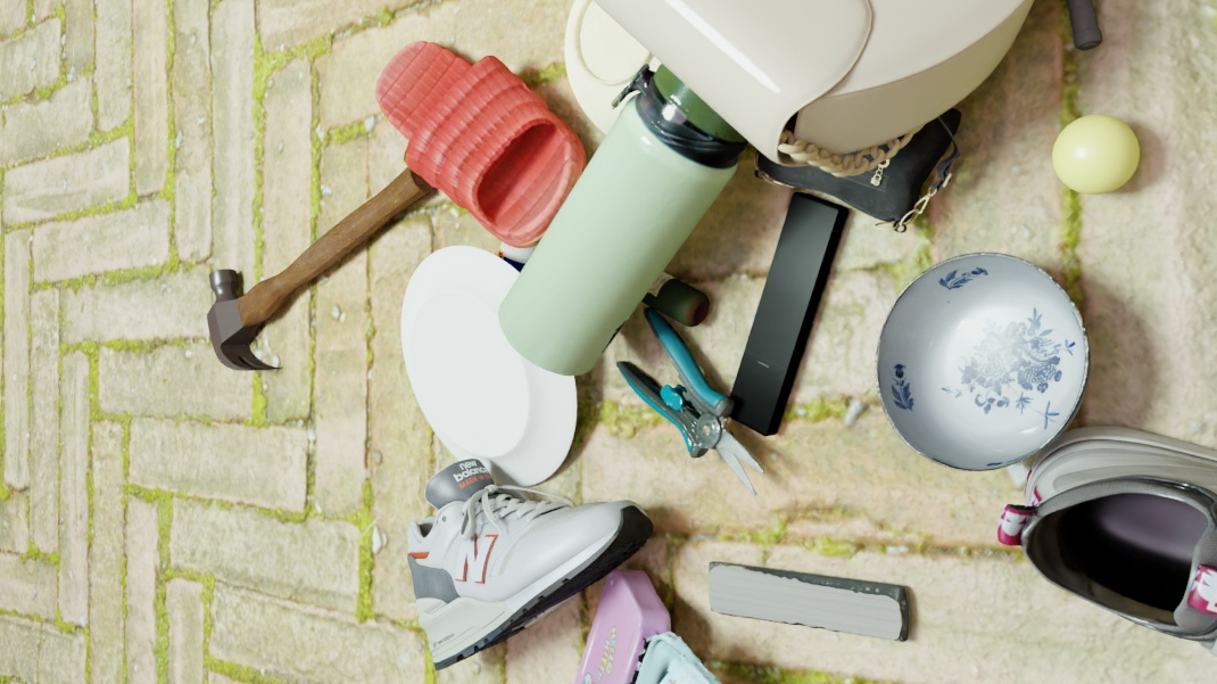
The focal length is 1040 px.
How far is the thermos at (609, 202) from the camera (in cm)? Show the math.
Edge pixels: (703, 101), (522, 357)
Real size across the line of sight ≈ 19.1 cm
Size in pixels = √((703 − 522)² + (357 − 101)²) = 314 px
Depth = focal length × real size ÷ size in pixels = 1040 × 19.1 ÷ 314 = 63.3 cm
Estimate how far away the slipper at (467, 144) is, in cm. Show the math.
Edge pixels: (388, 63), (564, 201)
Real size across the line of sight ≈ 16.4 cm
Size in pixels = √((564 − 388)² + (201 − 63)²) = 224 px
Depth = focal length × real size ÷ size in pixels = 1040 × 16.4 ÷ 224 = 76.1 cm
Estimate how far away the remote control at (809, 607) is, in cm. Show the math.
Edge pixels: (708, 589), (909, 614)
Real size across the line of sight ≈ 12.4 cm
Size in pixels = √((909 − 708)² + (614 − 589)²) = 203 px
Depth = focal length × real size ÷ size in pixels = 1040 × 12.4 ÷ 203 = 63.5 cm
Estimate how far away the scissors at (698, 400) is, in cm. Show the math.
Edge pixels: (646, 307), (753, 493)
Real size across the line of sight ≈ 14.0 cm
Size in pixels = √((753 − 646)² + (493 − 307)²) = 215 px
Depth = focal length × real size ÷ size in pixels = 1040 × 14.0 ÷ 215 = 67.7 cm
